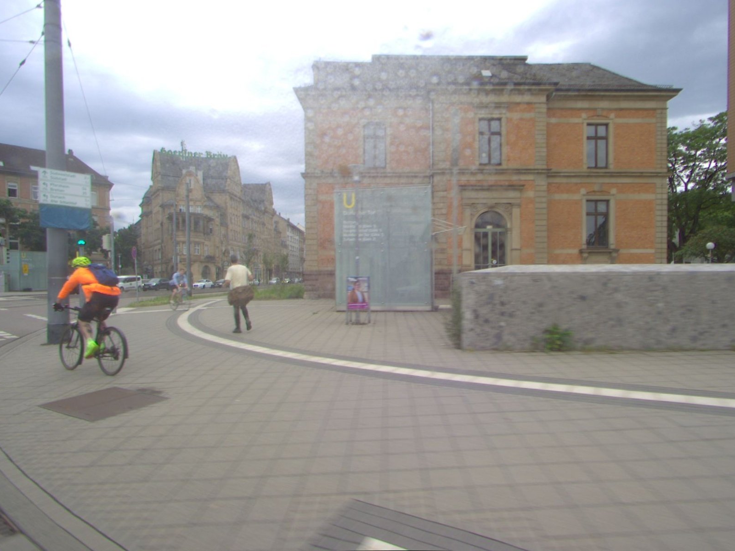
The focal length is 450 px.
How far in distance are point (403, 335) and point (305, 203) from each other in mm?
16256

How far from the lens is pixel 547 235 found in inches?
937

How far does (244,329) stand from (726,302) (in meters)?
10.1

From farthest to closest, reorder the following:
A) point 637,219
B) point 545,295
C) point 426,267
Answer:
point 637,219
point 426,267
point 545,295

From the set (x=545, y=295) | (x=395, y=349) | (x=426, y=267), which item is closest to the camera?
(x=545, y=295)

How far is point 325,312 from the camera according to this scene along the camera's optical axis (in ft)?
51.5

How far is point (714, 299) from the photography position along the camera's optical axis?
7.06 m

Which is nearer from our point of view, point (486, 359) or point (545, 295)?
point (486, 359)

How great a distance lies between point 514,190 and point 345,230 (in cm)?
1175

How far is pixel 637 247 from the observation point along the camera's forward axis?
24096mm

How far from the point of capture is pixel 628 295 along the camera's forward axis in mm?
7298

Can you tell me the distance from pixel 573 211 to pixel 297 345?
67.2ft

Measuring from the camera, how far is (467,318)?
7.78 meters

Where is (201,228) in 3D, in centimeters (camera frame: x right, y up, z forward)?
(-2903, 791, 8137)

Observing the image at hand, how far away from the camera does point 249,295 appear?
10808mm

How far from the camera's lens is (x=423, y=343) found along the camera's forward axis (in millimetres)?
8777

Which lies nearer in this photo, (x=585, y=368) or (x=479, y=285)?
(x=585, y=368)

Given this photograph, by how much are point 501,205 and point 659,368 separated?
61.0ft

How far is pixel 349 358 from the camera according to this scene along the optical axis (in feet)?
24.2

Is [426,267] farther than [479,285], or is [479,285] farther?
[426,267]

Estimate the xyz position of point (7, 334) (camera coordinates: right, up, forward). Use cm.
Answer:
(-946, -148, 1246)

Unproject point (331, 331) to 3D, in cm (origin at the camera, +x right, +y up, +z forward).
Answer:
(-85, -128, 1078)

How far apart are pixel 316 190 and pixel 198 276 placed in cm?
6193
